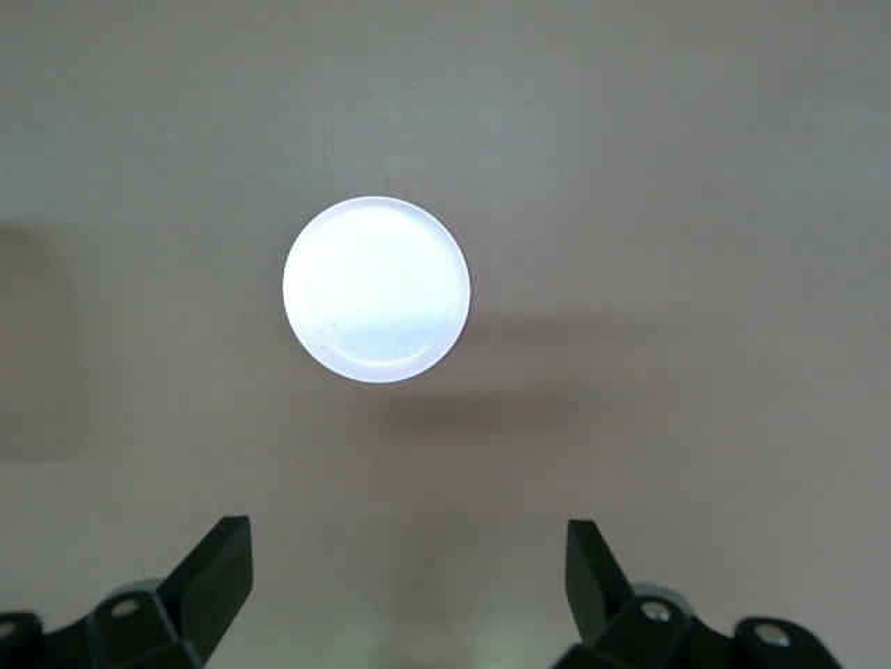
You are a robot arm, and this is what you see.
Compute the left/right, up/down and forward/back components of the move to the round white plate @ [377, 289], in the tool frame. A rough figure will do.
left: 6 cm; up: 6 cm; forward: 39 cm

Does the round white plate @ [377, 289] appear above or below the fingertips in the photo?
above

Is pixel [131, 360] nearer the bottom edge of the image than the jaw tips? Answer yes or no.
no

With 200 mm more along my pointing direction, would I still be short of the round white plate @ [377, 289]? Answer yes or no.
yes

